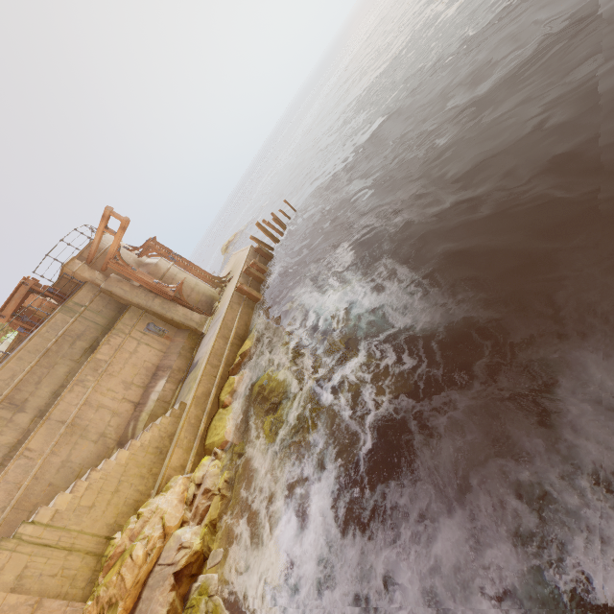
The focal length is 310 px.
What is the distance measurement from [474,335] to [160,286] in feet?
48.7

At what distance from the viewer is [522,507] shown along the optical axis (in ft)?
13.0

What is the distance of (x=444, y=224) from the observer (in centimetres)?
862

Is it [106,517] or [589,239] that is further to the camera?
[106,517]

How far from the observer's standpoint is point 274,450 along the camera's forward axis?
829 cm

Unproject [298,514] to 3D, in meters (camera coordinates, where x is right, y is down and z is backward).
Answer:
(-0.18, 4.48, -6.62)

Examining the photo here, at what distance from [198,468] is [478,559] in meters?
8.46

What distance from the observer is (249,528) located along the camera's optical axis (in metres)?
7.44

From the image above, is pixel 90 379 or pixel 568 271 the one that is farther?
pixel 90 379

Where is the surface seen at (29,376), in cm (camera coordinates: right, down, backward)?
(-1009, 253, -1116)

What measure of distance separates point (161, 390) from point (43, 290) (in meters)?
7.45

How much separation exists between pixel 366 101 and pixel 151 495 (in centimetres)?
3106

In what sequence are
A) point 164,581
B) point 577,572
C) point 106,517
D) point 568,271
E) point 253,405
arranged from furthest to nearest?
point 253,405, point 106,517, point 164,581, point 568,271, point 577,572

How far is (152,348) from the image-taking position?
14578mm

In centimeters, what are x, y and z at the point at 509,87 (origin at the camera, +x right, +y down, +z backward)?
(649, -701, -981)

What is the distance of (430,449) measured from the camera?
5359 millimetres

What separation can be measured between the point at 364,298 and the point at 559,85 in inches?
293

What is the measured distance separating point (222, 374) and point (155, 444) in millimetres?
3612

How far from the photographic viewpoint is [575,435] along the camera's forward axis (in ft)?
12.9

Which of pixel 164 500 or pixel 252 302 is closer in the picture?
pixel 164 500

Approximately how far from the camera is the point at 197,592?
714 cm

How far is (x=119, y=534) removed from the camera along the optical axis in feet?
26.6

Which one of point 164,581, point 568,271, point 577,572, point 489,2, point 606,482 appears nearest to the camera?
point 577,572
